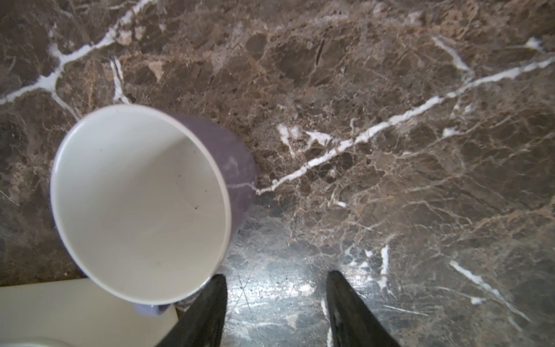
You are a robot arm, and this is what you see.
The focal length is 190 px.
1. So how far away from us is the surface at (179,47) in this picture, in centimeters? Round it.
About 16 centimeters
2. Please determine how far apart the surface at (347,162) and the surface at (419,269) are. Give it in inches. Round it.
About 4 inches
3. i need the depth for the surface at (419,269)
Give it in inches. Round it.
About 7 inches
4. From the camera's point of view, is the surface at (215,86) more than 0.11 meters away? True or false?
True
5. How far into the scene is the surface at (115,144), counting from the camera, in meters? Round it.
About 0.10 meters
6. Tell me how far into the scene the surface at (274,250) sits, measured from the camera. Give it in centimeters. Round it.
About 18 centimeters
